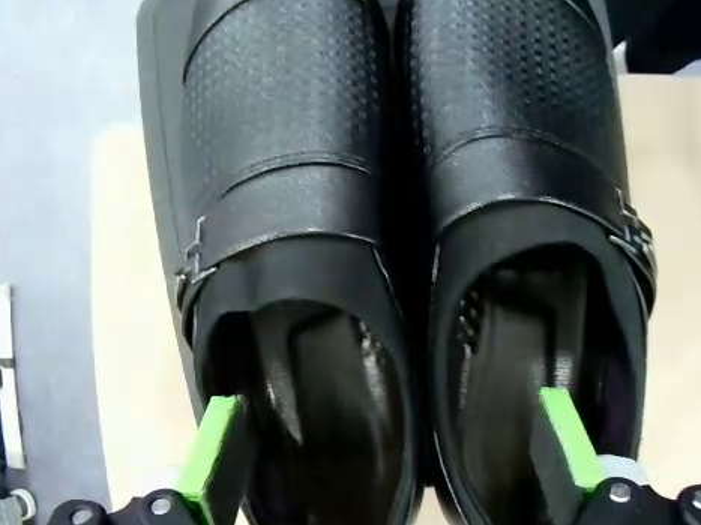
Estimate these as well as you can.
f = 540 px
**Question:** Let me know the depth of pixel [544, 164]. A rough figure will do.
**Answer:** 14 cm

**Question:** Work out how far pixel [140, 320] is from the camera's viewpoint. A rough figure will do.
**Answer:** 34 cm

**Question:** How far off is pixel [84, 188] from whoever took this picture? A rough figure will do.
**Answer:** 133 cm

**Question:** Out of pixel [496, 63] and pixel [92, 450], which one is the farther away?
**Answer:** pixel [92, 450]

**Question:** Is pixel [622, 308] further away from the camera than pixel [335, 51]? Return a boolean.
**Answer:** false

**Question:** Distance from pixel [544, 164] to pixel [92, 450]? A rough figure will do.
**Answer:** 144 cm

